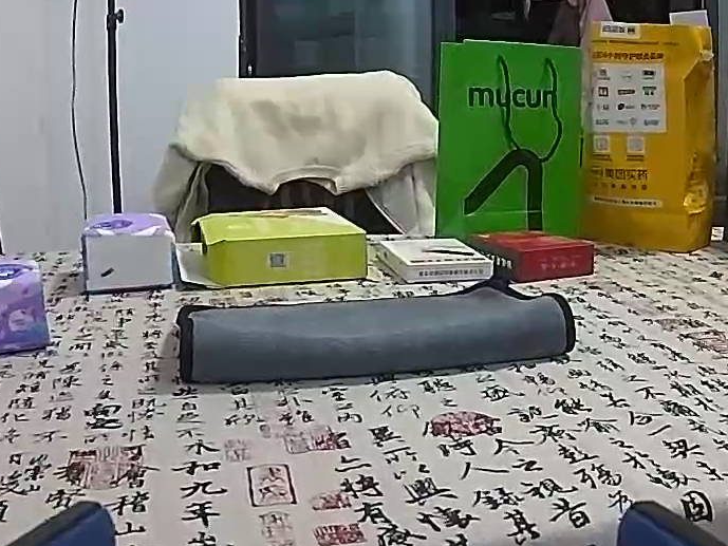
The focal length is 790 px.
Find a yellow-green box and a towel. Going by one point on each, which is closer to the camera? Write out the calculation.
Yellow-green box: at (246, 246), depth: about 80.5 cm
Towel: at (352, 132), depth: about 176.9 cm
Comparison: 80.5 < 176.9
Answer: yellow-green box
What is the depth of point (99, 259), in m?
0.782
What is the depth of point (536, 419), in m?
0.477
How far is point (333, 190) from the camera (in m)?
1.783
